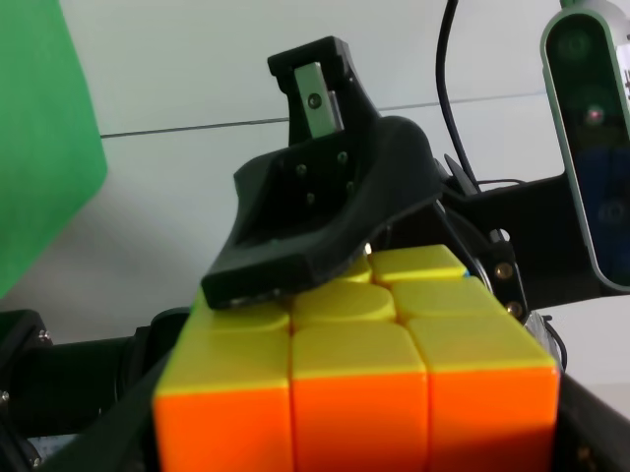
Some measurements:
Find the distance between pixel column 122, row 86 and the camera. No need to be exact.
23 inches.
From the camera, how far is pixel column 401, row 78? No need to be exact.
23 inches.
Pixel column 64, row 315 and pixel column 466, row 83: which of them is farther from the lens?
Pixel column 64, row 315.
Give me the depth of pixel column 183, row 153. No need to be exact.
24 inches.
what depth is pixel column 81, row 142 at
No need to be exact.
23 inches.
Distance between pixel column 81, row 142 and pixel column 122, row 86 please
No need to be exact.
3 inches.
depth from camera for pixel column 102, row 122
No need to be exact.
24 inches.
